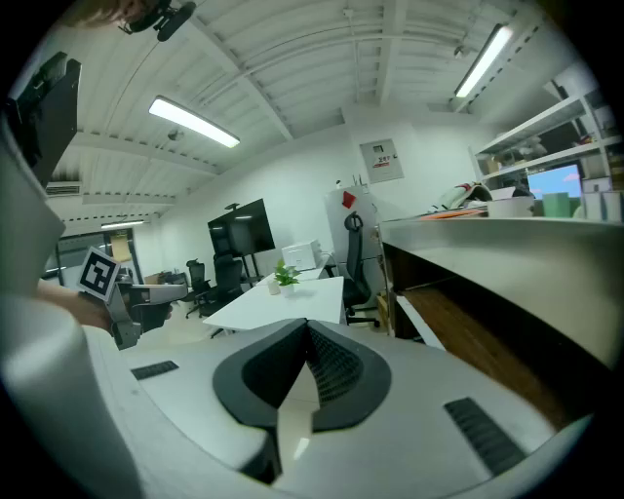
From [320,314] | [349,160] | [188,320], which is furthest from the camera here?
[188,320]

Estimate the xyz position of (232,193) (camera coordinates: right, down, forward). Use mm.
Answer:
(-1515, -1082, 2637)

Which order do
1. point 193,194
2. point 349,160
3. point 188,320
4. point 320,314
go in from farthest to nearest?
1. point 193,194
2. point 188,320
3. point 349,160
4. point 320,314

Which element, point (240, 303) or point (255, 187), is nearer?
point (240, 303)

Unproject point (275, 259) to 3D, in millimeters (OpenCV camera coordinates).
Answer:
(-577, 211, 2510)

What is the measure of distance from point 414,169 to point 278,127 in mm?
1898

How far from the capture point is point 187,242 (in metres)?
3.316

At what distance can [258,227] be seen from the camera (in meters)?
1.957

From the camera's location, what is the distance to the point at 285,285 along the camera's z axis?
2.914 feet

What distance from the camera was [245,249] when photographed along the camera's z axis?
82.77 inches

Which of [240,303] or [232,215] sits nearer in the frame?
[240,303]

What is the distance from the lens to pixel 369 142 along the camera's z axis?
1639 mm

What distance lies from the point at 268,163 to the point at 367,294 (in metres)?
2.525

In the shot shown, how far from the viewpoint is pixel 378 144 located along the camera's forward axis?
160.3cm

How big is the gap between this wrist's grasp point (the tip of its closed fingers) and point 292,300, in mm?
803

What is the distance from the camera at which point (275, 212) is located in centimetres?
240.3

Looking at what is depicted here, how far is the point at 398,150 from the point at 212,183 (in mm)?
3574

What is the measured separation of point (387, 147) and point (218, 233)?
286.5cm

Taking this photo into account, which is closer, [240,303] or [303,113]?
[240,303]

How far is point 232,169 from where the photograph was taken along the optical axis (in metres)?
2.575

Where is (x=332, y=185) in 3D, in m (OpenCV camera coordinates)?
(0.362, -0.922, 2.064)

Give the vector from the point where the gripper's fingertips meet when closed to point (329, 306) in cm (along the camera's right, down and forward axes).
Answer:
(10.9, 24.0, 58.8)

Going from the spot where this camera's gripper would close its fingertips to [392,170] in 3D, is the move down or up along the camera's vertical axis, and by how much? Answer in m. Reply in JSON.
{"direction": "up", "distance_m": 1.055}

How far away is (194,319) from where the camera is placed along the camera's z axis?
2359 millimetres

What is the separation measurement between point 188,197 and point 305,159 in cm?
324.0

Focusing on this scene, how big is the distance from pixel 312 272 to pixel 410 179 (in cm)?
170.5

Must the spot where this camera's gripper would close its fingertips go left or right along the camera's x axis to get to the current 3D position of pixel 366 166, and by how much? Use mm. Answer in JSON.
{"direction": "right", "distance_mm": 763}
